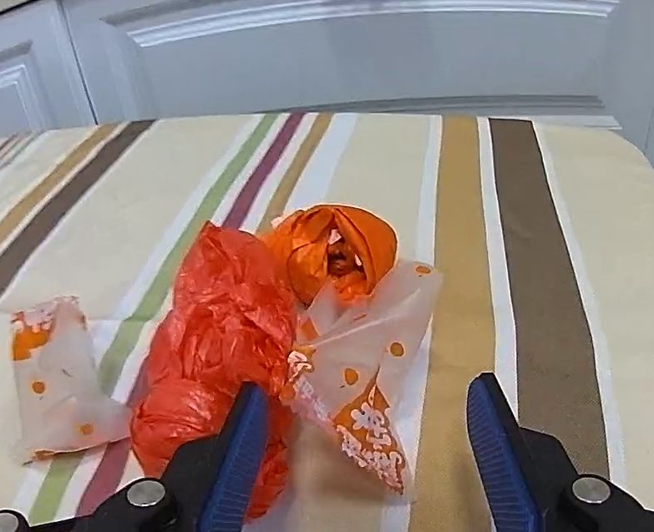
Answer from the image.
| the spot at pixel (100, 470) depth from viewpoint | 158 millimeters. |
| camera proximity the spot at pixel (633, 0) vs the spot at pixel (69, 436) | The spot at pixel (69, 436). |
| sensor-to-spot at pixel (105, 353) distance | 201 millimeters. |
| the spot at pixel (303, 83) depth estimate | 595 millimeters. |
